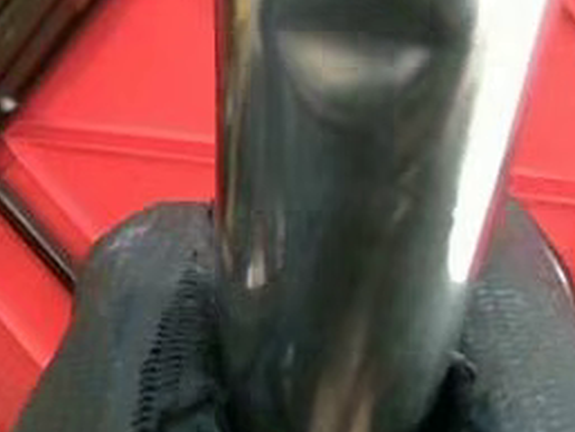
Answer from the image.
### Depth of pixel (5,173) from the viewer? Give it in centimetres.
Approximately 67.0 cm.

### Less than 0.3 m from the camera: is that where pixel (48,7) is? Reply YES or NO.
NO.

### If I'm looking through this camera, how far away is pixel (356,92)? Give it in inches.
Approximately 3.0 in.

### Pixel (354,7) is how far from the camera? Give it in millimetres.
Approximately 72 mm.

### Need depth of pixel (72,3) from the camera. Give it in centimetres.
Approximately 54.6 cm.

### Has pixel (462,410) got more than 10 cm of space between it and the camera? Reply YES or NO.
NO.

